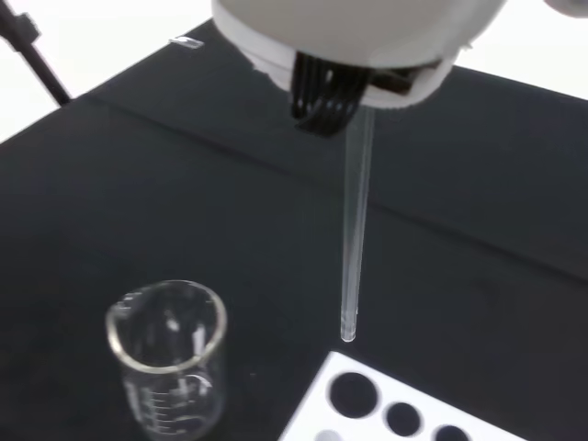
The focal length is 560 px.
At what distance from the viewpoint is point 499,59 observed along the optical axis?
811mm

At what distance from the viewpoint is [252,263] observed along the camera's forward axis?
0.52 meters

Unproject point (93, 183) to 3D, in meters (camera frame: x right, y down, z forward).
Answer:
(-0.212, -0.040, 0.589)

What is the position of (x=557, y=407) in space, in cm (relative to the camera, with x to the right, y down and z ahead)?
(19.7, 14.1, 42.8)

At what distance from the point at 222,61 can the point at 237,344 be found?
472mm

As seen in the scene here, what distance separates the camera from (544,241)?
1.832ft

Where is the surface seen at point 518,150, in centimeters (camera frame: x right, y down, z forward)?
(26.2, -8.4, 66.8)

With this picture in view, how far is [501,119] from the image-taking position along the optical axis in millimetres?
715

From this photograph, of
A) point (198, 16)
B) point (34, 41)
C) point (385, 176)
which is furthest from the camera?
point (198, 16)

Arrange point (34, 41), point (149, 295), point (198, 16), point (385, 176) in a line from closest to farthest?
point (149, 295) → point (385, 176) → point (34, 41) → point (198, 16)

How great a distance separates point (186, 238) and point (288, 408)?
19.9cm

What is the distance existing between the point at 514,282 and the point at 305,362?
212 millimetres

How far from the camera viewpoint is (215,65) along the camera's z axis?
78.1cm

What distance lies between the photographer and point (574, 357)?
46.1 centimetres

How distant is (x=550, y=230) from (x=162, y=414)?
0.41 meters

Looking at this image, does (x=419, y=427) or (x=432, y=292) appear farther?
(x=432, y=292)

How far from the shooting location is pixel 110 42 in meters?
0.81

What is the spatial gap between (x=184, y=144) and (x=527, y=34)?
504 millimetres

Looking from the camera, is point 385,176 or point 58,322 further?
point 385,176

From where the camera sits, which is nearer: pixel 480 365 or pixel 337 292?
pixel 480 365

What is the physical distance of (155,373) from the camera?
12.92 inches

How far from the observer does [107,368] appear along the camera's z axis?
17.05 inches

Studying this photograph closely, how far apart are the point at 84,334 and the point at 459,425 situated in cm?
29.6
